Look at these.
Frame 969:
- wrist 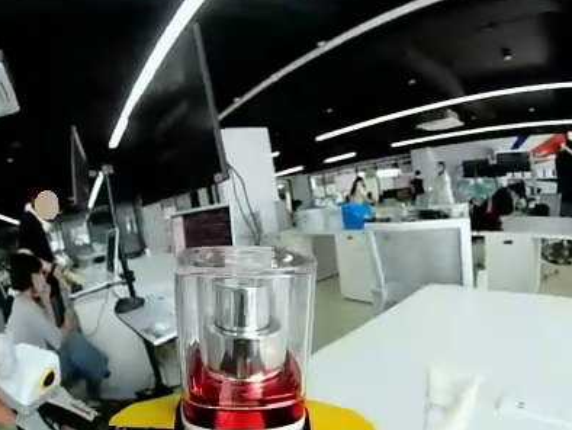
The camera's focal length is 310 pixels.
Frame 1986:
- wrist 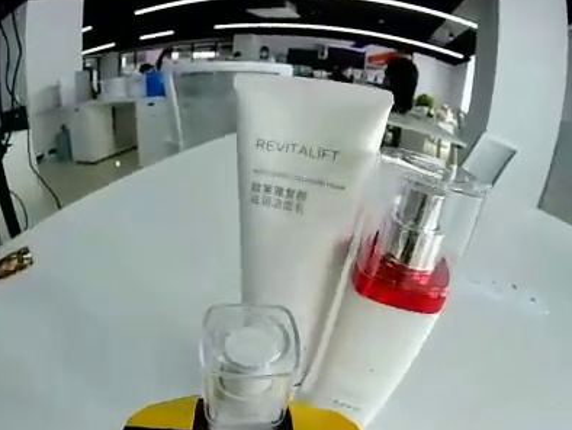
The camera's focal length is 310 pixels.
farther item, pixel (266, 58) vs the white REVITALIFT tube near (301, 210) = pixel (266, 58)
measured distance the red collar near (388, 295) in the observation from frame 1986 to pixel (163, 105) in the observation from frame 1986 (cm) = 269.3
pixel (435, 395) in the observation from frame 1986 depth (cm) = 18.7
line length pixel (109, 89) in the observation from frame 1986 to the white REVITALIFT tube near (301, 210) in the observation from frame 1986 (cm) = 338.6
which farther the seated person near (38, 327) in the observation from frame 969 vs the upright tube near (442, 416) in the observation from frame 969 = seated person
